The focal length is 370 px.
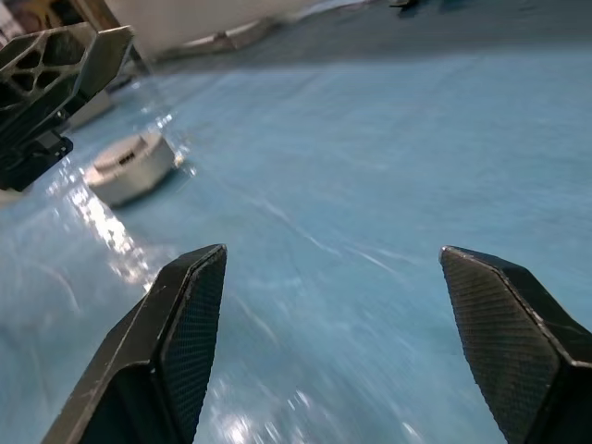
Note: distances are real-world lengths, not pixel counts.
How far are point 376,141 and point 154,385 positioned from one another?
248 millimetres

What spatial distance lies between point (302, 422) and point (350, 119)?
0.247 meters

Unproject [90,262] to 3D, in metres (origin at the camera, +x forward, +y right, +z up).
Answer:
(0.297, -0.163, -0.031)

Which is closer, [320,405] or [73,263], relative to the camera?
[320,405]

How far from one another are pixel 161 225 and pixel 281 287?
14.7cm

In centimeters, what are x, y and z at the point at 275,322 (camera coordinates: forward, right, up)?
(18.2, -0.8, -4.9)

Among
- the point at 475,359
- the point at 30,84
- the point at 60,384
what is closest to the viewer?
the point at 475,359

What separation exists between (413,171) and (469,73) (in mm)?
133

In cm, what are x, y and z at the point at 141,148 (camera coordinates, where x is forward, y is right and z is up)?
(35.4, -14.4, 7.3)

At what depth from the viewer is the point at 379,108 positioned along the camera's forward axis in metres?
0.313

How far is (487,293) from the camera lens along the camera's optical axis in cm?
7.9

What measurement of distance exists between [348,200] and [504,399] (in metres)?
0.171

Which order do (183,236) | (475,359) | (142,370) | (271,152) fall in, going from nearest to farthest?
(142,370) < (475,359) < (183,236) < (271,152)

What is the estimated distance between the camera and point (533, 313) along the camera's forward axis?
66 millimetres

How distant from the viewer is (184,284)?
0.075 meters

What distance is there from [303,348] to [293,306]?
2.5cm

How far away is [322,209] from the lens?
0.781 feet

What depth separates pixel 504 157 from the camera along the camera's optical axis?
0.693 feet

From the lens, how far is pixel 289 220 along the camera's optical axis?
242 mm

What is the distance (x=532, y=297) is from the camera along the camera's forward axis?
0.070 metres

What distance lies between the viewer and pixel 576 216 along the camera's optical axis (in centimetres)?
16.5

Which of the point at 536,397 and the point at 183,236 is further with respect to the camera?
the point at 183,236

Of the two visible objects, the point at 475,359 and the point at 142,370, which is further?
the point at 475,359
